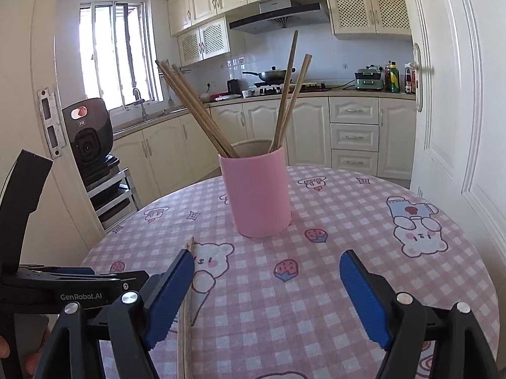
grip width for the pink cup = 75 millimeters
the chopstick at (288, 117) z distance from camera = 253 millimeters
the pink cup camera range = 249 millimeters
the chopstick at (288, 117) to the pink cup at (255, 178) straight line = 81 millimeters
